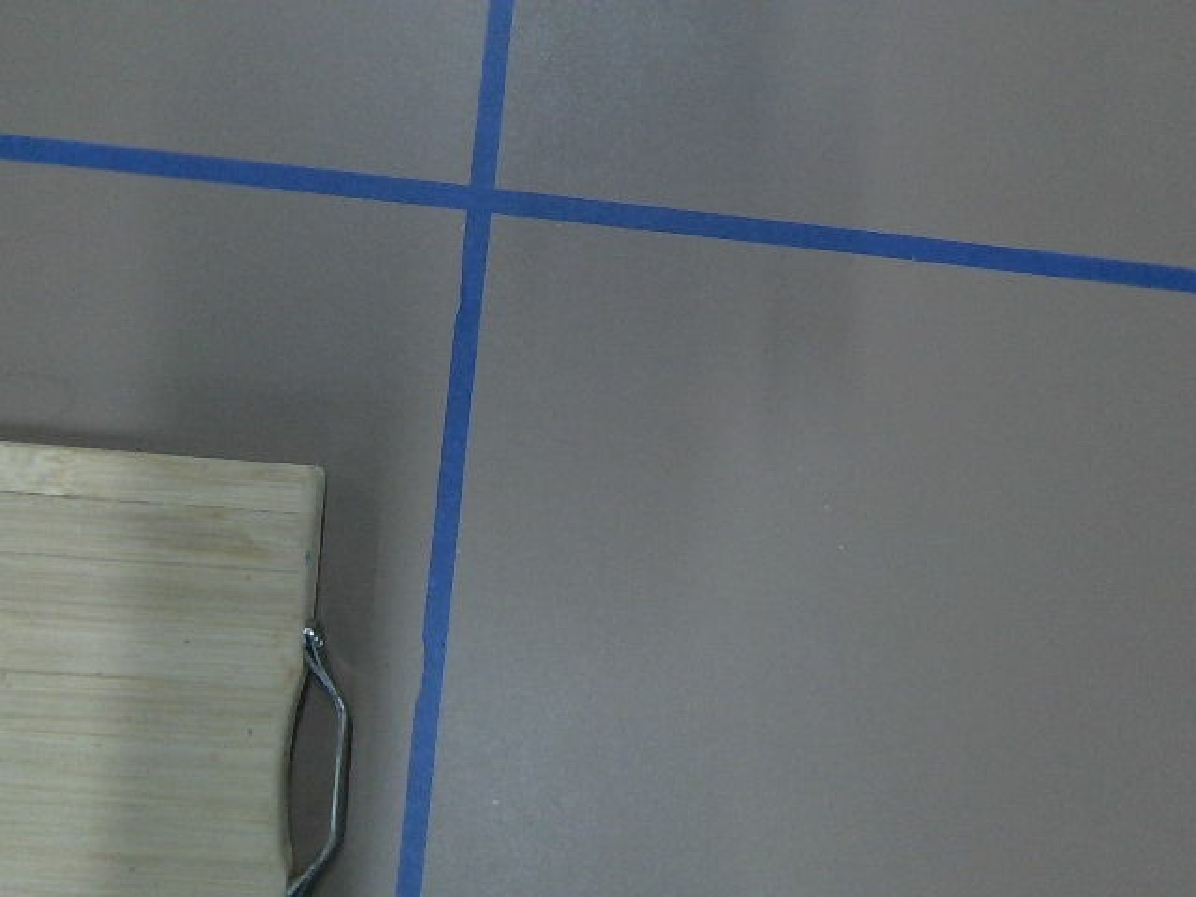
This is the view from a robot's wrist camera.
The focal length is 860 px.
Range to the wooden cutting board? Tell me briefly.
Roughly 330 mm from the viewpoint.
